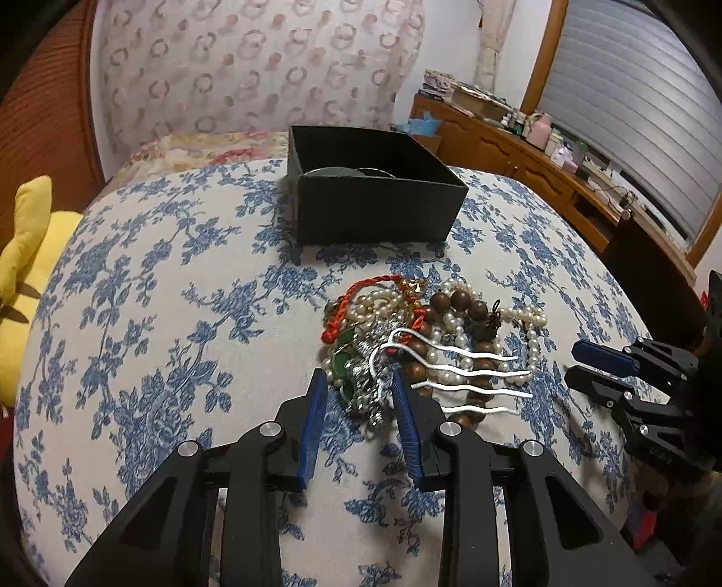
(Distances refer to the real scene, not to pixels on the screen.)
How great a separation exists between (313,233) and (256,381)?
11.0cm

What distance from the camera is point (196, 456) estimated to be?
0.060m

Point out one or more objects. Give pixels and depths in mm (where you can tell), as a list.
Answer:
- red cord [341,308]
- open black box [375,212]: 190 mm
- silver wavy-pronged hair comb [483,372]: 149 mm
- cream cloth [149,289]: 150 mm

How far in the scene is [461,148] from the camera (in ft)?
5.009

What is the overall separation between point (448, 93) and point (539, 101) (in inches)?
26.97

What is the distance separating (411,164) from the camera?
10.28 inches

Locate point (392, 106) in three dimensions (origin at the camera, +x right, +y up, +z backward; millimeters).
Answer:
(254, 1591, -1781)

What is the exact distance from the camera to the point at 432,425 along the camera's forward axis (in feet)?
0.268

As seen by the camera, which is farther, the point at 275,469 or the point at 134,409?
the point at 134,409

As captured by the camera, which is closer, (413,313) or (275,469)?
(275,469)

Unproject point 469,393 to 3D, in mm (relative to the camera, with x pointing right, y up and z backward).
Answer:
(63, -49, -146)

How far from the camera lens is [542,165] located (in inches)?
41.89

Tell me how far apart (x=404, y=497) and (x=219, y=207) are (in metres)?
0.258

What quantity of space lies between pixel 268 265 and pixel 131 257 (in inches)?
4.83

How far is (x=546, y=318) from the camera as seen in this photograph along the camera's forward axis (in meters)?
0.187

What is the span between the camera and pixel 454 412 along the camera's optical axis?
0.133 metres

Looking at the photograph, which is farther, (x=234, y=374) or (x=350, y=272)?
(x=350, y=272)

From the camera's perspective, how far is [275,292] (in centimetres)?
16.8
